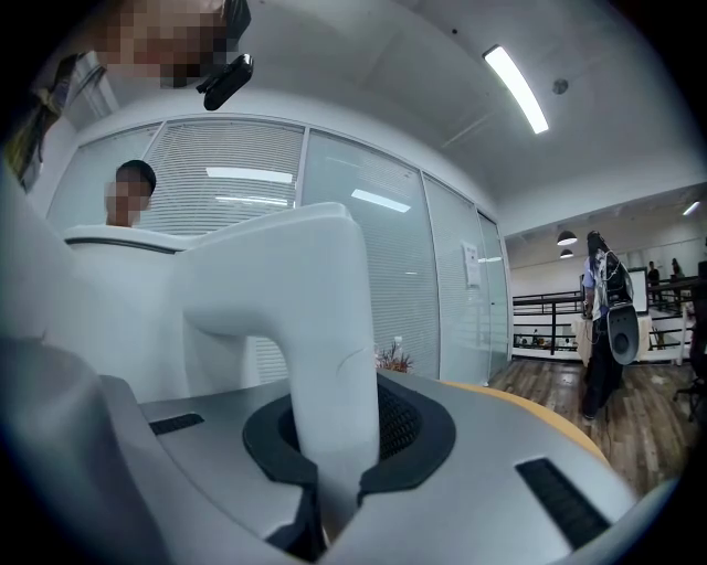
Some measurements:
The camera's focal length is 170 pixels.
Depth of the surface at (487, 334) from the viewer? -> 1656 mm
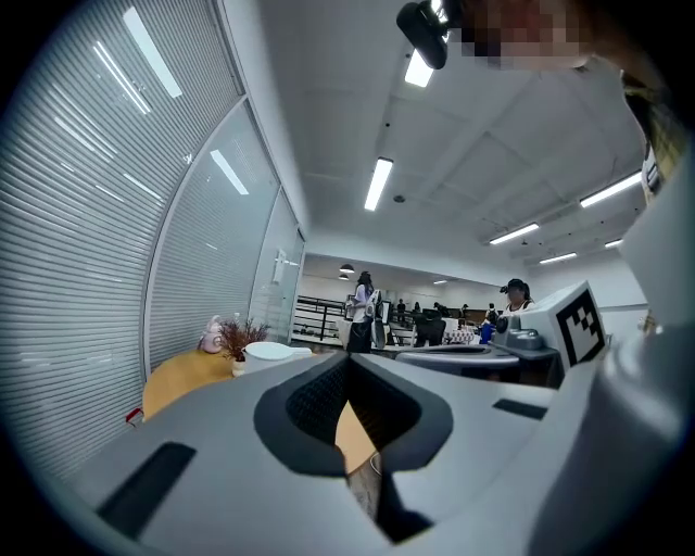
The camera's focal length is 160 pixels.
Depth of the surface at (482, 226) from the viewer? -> 3857 mm
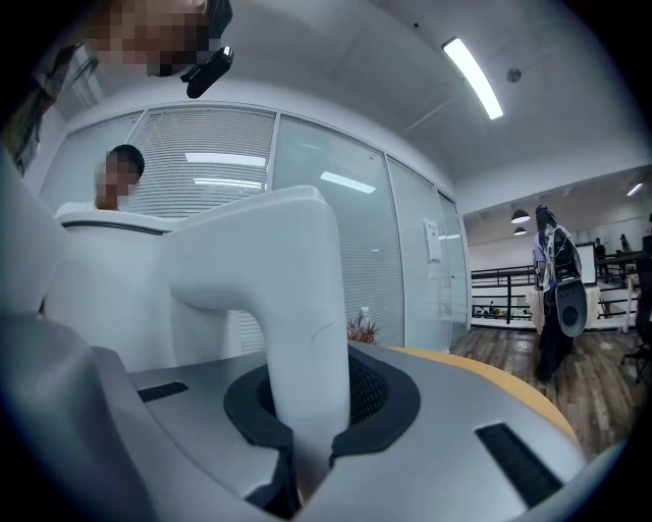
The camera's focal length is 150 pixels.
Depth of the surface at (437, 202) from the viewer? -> 1803 mm
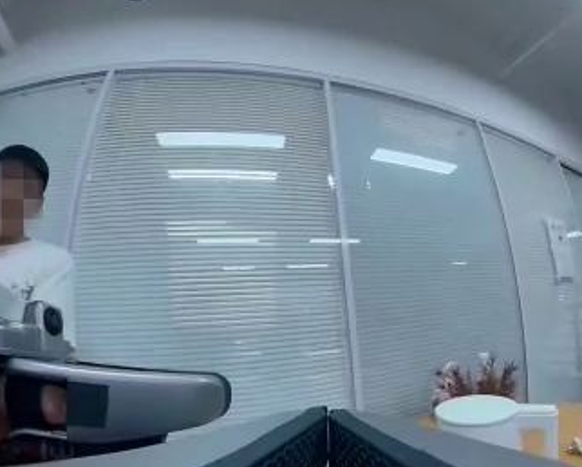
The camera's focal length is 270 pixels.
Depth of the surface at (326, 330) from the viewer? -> 978 mm
